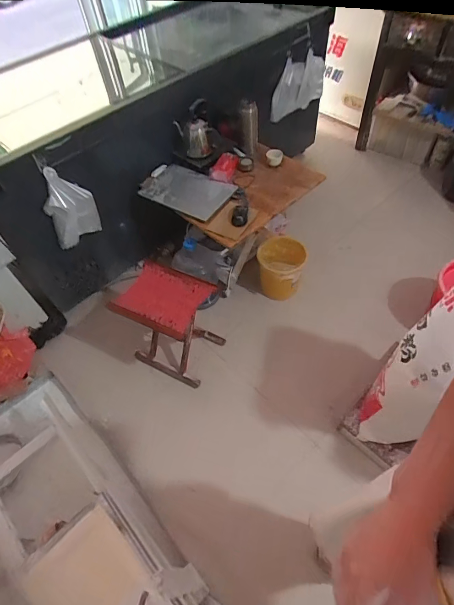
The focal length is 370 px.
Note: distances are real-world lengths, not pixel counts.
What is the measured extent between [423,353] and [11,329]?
1665 mm

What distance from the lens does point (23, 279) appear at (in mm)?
1642

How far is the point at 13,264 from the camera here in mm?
1547

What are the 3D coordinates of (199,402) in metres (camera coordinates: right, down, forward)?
(-0.125, 0.448, 1.635)

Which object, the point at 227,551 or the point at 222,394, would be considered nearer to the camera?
the point at 227,551

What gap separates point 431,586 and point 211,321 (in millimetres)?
1551

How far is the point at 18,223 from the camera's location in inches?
56.42

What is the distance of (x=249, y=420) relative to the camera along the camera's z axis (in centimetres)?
157.7

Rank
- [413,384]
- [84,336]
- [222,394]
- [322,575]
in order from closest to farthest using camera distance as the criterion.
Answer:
[413,384], [322,575], [222,394], [84,336]

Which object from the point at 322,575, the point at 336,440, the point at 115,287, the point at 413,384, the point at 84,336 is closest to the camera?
the point at 413,384

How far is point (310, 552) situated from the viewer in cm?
127.1

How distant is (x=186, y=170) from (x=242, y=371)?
3.141 feet

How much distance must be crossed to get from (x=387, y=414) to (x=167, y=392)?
91.7 centimetres

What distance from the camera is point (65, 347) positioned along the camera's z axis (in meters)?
1.830

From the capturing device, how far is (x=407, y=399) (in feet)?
3.685

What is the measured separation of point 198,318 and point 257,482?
0.822 m

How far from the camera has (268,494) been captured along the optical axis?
1.376 meters

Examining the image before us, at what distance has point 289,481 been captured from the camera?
4.582ft

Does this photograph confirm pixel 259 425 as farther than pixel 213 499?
Yes

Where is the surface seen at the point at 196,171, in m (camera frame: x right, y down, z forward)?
(-0.140, -0.596, 1.671)

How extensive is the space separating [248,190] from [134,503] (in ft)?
4.444

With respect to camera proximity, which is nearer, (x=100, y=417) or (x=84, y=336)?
(x=100, y=417)

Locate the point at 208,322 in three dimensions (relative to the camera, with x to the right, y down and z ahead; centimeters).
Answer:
(-9.6, 10.3, 188.0)
